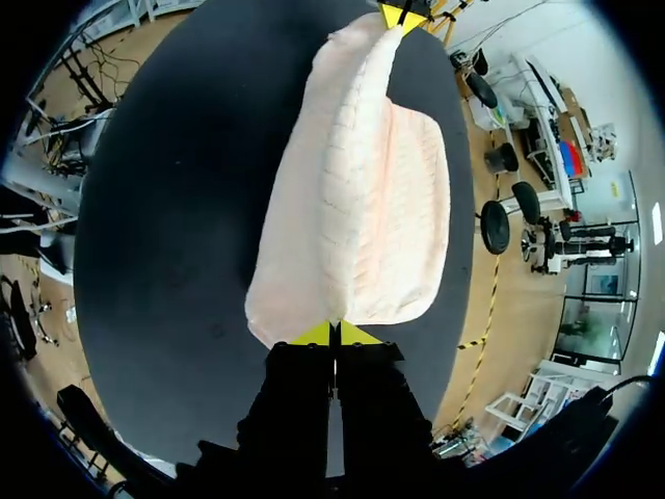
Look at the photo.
Input: Given the point at (264, 167) and the point at (432, 75), return the one closer to the camera.
Output: point at (264, 167)
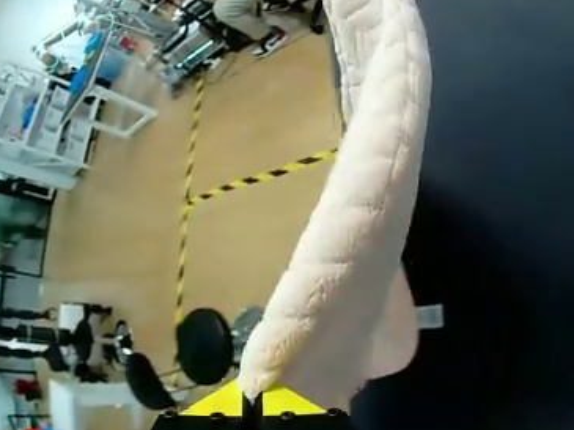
Input: Given the point at (253, 175) and the point at (115, 122), return the one closer to the camera.
Output: point at (253, 175)
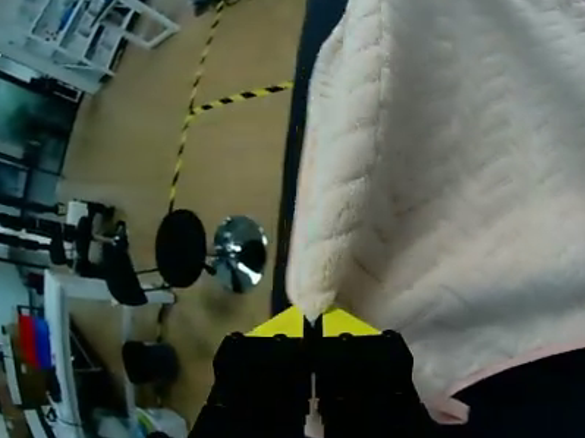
Input: Given the point at (181, 238) and the point at (154, 334), return the one closer to the camera.
Output: point at (181, 238)
